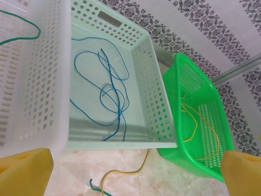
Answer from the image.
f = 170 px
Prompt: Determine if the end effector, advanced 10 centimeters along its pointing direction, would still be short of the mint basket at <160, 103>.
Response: yes

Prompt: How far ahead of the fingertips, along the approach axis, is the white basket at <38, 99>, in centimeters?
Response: 13.6 centimeters

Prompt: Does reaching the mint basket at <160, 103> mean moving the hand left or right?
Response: right

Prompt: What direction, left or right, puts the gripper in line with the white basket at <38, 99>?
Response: left

